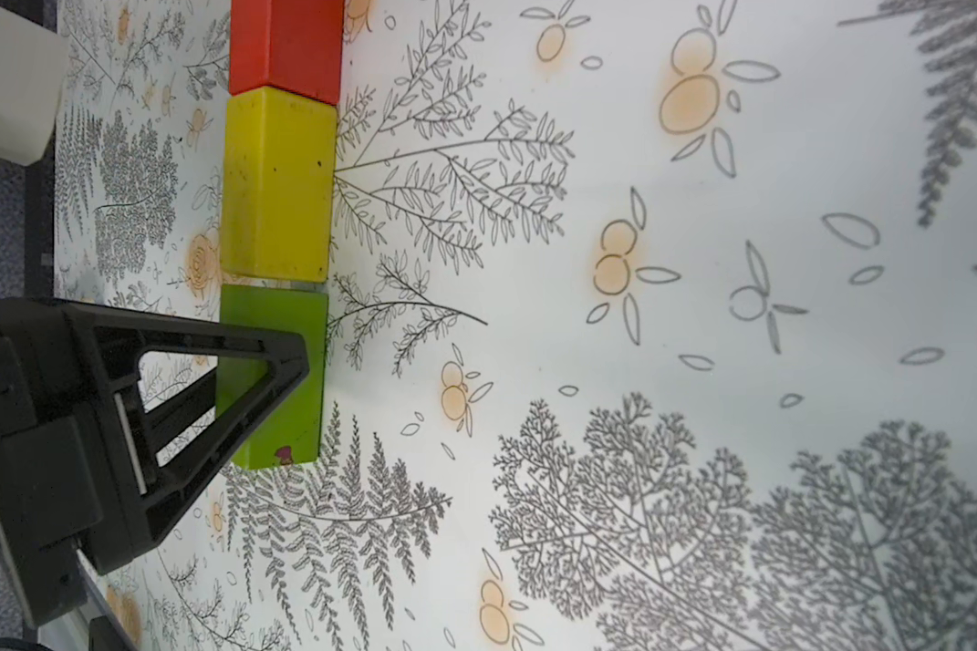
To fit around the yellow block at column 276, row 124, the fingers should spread 3.9 cm.
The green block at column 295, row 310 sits 22.4 cm from the camera.
